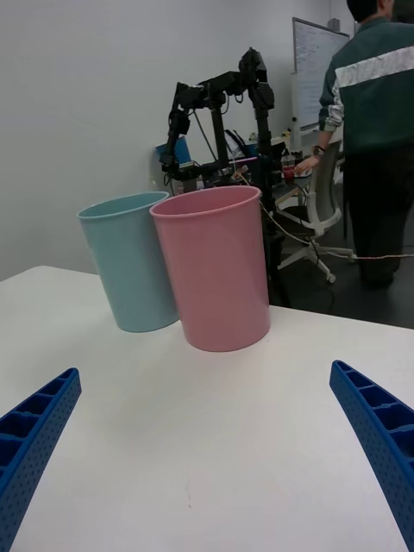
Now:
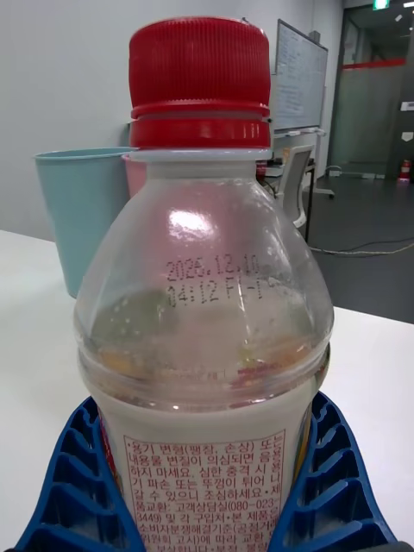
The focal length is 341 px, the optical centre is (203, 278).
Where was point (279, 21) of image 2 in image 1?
[294, 19]
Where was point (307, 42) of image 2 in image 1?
[326, 33]
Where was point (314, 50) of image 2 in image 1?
[334, 39]
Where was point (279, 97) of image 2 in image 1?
[301, 94]
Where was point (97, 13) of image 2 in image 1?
[118, 51]
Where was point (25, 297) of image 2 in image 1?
[82, 333]
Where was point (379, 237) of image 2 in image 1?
out of view
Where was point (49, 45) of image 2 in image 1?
[79, 89]
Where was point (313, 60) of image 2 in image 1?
[334, 50]
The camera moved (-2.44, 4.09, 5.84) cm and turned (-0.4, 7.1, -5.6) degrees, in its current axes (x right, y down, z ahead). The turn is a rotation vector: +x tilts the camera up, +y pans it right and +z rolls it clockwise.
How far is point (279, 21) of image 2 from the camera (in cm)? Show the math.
Match in image 1: (294, 19)
Lens distortion: too large to triangulate
Depth by eye ≈ 283.5 cm
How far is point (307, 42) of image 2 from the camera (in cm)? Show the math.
Match in image 1: (326, 33)
Lens distortion: too large to triangulate
Depth by eye ≈ 345.9 cm
